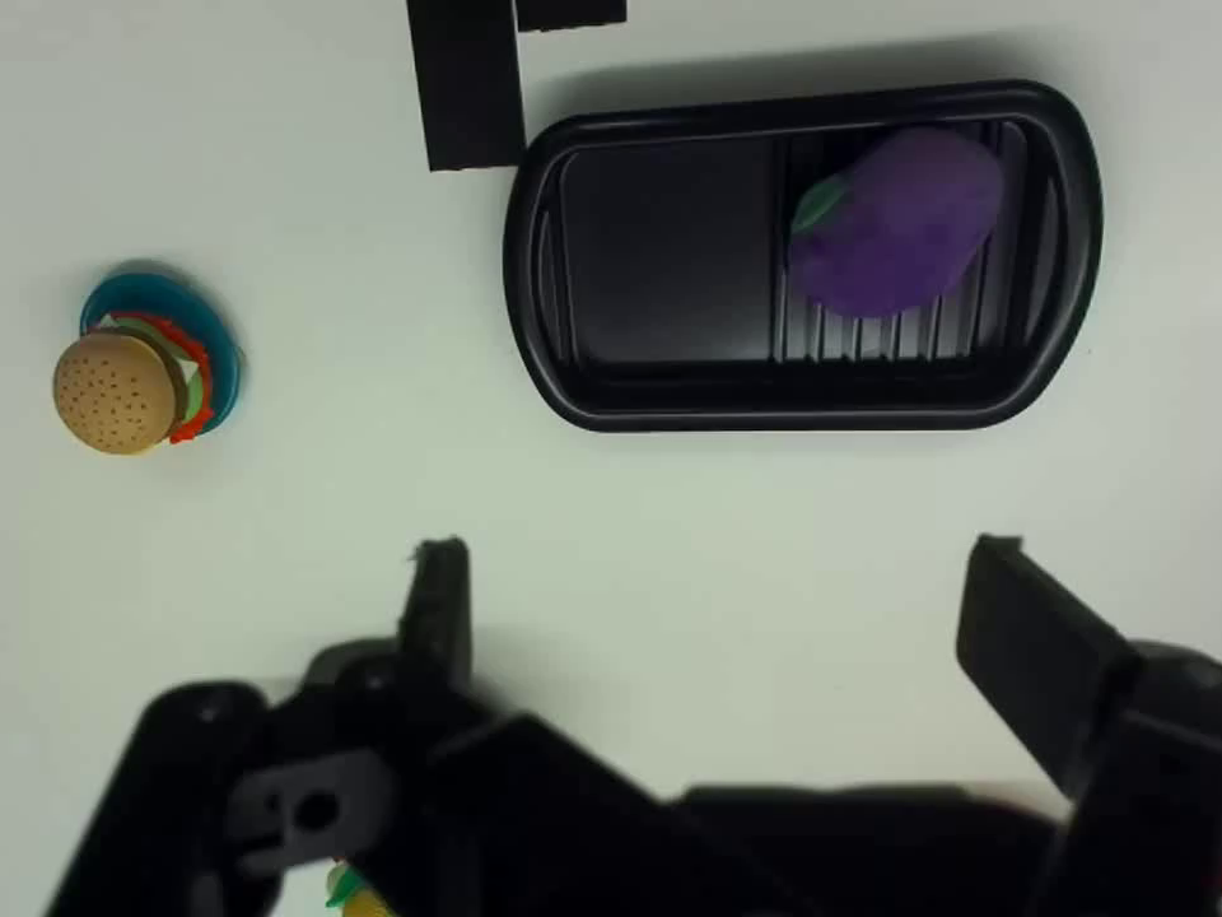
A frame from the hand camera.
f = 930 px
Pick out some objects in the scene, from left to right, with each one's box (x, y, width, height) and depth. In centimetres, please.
1. toy hamburger: [53, 269, 186, 186], 49.5 cm
2. blue plate: [80, 271, 161, 163], 52.1 cm
3. black tray: [504, 82, 598, 350], 46.5 cm
4. purple eggplant toy: [789, 127, 214, 190], 37.4 cm

